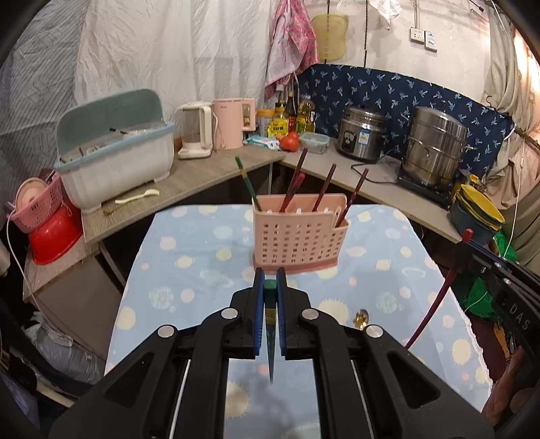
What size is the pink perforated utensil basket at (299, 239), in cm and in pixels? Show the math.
Real size ≈ 15.9 cm
Opposite edges: (300, 194), (301, 272)
Size in pixels = √((301 − 300)² + (272 − 194)²) = 78 px
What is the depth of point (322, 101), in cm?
120.8
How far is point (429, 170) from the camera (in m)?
0.642
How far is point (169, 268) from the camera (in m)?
0.403
